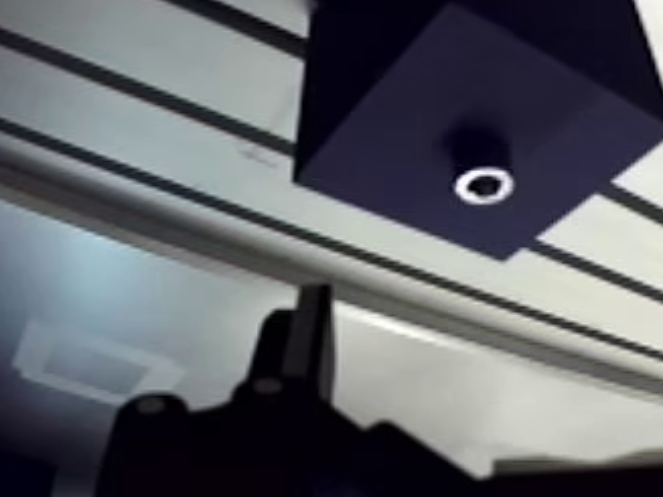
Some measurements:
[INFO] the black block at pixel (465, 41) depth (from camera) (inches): 7
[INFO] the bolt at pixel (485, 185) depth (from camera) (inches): 8
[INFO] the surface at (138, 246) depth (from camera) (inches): 14
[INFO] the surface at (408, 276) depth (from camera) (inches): 15
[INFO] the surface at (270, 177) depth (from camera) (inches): 13
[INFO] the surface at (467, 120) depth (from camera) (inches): 7
